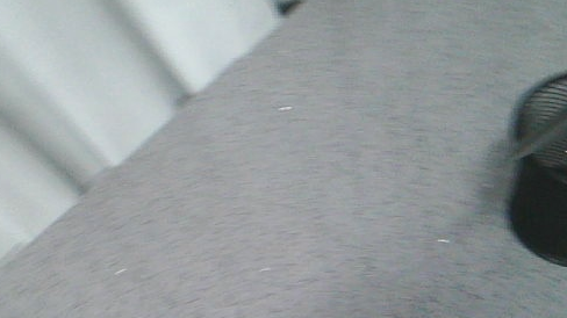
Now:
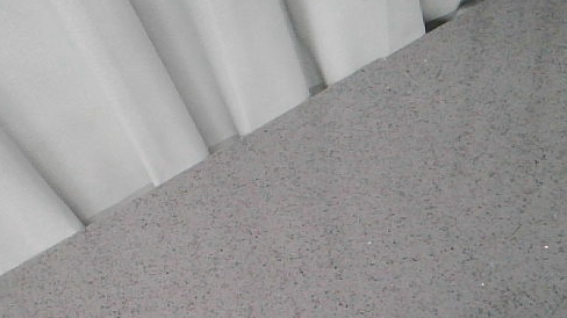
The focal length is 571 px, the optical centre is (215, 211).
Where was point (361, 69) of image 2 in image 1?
[225, 71]
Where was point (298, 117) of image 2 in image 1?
[168, 137]
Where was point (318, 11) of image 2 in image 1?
[161, 20]
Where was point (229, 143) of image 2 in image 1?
[101, 178]
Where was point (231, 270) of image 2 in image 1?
out of view
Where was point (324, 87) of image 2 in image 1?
[187, 98]
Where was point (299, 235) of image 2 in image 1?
[190, 274]
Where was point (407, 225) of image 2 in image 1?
[300, 241]
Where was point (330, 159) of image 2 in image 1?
[209, 180]
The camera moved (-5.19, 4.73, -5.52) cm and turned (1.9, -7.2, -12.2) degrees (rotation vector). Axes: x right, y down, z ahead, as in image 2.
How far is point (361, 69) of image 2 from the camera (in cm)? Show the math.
In image 1: (225, 71)
Lens distortion: small
Without the rotation = (225, 71) rotated by (-1.9, 7.2, 12.2) degrees = (324, 102)
Disparity in x = 324 - 361 = -37 px
Pixels from centre = 324 - 215 = 109 px
Depth = (focal length * move right - pixels from centre * move ahead) / disparity = (571 * (-5.19) - 109 * (-5.52)) / (-37) = (-2963.49 - (-601.68)) / (-37) = -2361.81 / (-37) = 63.8 cm
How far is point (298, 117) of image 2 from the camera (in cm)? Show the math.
In image 1: (168, 137)
Lens distortion: small
Without the rotation = (168, 137) rotated by (-1.9, 7.2, 12.2) degrees = (254, 155)
Disparity in x = 254 - 298 = -44 px
Pixels from centre = 254 - 215 = 39 px
Depth = (focal length * move right - pixels from centre * move ahead) / disparity = (571 * (-5.19) - 39 * (-5.52)) / (-44) = (-2963.49 - (-215.28)) / (-44) = -2748.21 / (-44) = 62.5 cm
